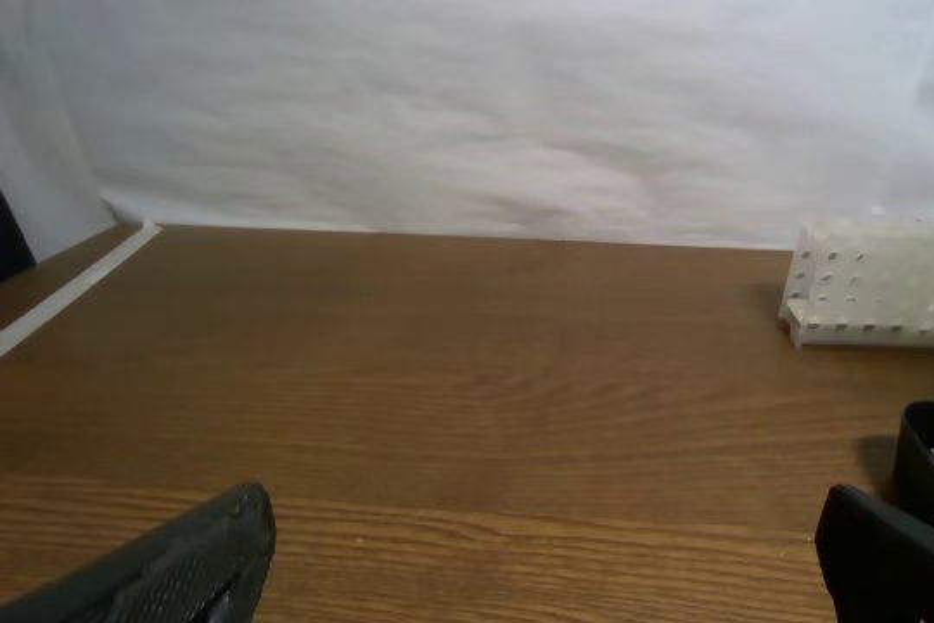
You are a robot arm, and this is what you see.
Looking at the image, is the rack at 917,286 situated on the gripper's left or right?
Right.

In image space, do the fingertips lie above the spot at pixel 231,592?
Yes.

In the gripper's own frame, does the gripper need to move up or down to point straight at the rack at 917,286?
Down.

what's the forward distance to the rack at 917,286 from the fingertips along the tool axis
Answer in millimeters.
332 millimeters.

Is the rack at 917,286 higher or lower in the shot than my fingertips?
Higher.

